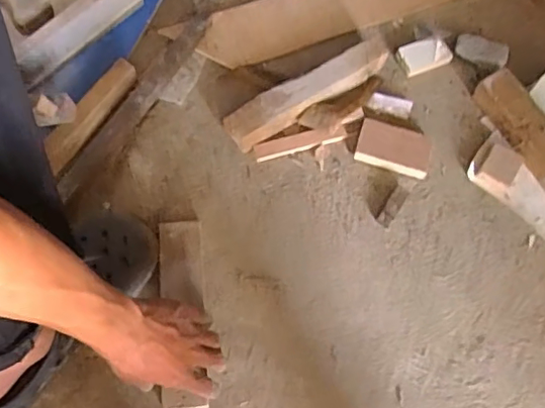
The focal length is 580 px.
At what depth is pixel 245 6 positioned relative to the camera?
0.844 metres

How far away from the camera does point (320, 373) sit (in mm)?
669

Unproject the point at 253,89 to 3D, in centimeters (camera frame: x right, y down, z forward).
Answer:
(-2.7, -15.9, 79.7)

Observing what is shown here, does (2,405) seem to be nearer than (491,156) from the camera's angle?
Yes

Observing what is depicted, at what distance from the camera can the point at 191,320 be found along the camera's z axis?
0.573 metres

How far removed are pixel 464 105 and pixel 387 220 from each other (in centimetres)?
21.6

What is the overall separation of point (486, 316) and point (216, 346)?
33.6cm

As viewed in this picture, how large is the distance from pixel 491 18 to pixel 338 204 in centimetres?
40.3

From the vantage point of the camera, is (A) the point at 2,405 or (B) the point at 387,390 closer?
(A) the point at 2,405

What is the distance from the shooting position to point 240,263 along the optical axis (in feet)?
2.321

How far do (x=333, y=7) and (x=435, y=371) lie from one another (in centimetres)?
53.1

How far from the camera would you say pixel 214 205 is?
0.737 metres

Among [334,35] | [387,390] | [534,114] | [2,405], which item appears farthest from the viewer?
[334,35]

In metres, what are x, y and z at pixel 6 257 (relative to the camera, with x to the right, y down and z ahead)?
(-0.156, 0.031, 0.329)

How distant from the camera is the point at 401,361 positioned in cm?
68.3

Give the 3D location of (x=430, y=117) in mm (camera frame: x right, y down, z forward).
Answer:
(216, -119, 808)

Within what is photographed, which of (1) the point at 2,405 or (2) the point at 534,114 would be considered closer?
(1) the point at 2,405

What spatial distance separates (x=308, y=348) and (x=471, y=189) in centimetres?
30.4

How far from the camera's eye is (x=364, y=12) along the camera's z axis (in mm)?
877

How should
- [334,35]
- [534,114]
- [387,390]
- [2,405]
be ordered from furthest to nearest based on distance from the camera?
[334,35]
[534,114]
[387,390]
[2,405]

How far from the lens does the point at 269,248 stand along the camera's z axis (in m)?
0.720

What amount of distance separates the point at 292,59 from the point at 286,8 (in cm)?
8.9

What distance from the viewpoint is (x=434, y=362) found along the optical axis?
68.6 centimetres
